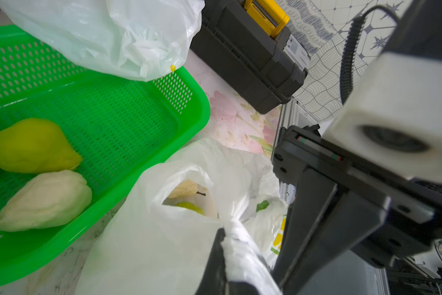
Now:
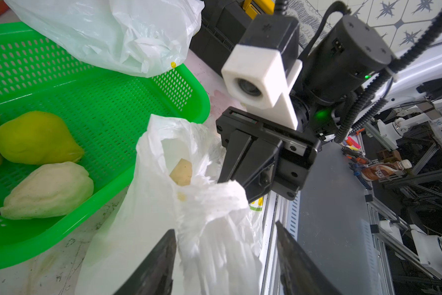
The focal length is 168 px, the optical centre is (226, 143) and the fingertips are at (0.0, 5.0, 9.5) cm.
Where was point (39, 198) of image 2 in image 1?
[36, 210]
